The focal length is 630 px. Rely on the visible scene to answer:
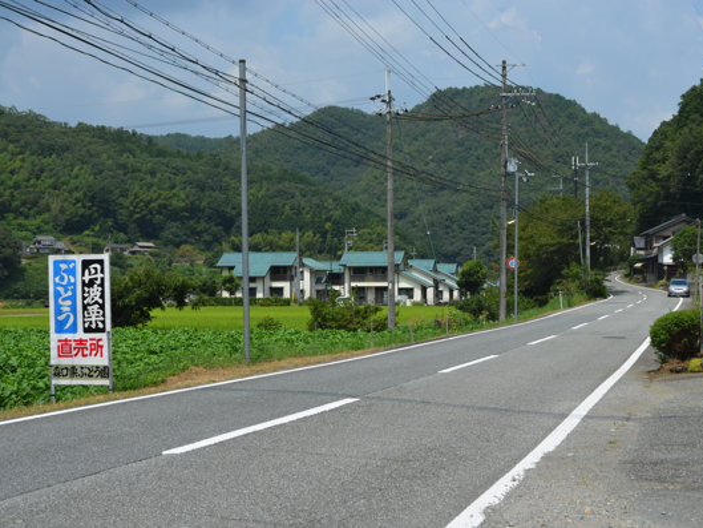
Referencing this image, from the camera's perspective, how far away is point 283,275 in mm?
79941

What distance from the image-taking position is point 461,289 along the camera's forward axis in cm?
7771

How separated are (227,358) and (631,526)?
11.6 metres

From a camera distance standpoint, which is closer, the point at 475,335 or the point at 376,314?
the point at 475,335

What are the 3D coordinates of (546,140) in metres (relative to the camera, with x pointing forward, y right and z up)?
(74.64, 23.18, 14.67)

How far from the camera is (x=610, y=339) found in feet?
65.7

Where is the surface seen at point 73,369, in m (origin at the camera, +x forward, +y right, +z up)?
(10.24, -4.50, -1.70)

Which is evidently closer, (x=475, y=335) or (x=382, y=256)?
(x=475, y=335)

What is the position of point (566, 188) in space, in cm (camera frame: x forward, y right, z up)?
(7862, 2691, 947)

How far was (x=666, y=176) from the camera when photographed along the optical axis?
71363 mm

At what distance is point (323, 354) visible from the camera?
17.0 m

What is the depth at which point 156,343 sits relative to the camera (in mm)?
20360

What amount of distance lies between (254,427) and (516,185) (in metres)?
29.7

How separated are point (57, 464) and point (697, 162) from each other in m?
72.5

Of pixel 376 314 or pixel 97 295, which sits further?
pixel 376 314

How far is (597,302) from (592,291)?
5.21m

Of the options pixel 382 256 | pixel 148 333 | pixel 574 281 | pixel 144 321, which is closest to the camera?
pixel 148 333

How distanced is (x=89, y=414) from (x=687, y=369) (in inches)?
418

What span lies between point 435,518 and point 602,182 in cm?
8002

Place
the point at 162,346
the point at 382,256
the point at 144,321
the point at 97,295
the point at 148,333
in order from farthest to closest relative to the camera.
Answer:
the point at 382,256 > the point at 144,321 > the point at 148,333 > the point at 162,346 > the point at 97,295

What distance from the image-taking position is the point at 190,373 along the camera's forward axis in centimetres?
1320

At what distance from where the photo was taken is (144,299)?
97.6 feet

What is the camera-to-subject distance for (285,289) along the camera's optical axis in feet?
261
